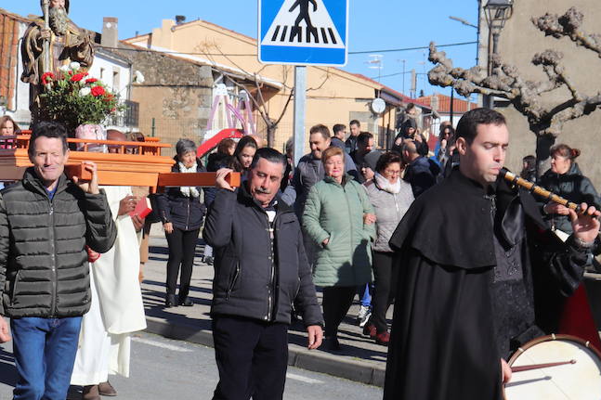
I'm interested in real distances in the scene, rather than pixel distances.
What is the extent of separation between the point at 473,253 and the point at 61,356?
8.61ft

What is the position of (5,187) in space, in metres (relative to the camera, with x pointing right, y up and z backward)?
(-1.55, 0.06, -6.85)

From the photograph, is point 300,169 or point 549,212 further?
point 300,169

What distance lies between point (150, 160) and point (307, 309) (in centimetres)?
132

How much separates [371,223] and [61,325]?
597 cm

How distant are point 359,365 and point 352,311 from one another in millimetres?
4099

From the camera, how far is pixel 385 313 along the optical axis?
12998 millimetres

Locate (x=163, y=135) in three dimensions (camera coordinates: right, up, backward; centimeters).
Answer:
(-639, 302, -6125)

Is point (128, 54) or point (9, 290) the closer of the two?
point (9, 290)

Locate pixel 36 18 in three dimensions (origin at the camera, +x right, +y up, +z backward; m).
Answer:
(-1.79, 1.24, -8.95)

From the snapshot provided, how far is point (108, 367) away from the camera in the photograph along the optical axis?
965 centimetres

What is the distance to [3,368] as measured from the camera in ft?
35.6

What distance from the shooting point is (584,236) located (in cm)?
525

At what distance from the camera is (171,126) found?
6144 cm

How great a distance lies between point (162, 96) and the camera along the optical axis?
201 ft

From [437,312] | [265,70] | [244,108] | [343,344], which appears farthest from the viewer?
[265,70]

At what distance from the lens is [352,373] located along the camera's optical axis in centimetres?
1132

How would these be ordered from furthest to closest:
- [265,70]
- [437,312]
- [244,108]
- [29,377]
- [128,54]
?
1. [265,70]
2. [128,54]
3. [244,108]
4. [29,377]
5. [437,312]

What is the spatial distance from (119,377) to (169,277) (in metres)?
4.29

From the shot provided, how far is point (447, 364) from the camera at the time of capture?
519 centimetres

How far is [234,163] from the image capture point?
1279 cm

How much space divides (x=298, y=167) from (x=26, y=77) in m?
4.67

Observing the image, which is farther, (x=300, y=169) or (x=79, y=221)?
(x=300, y=169)
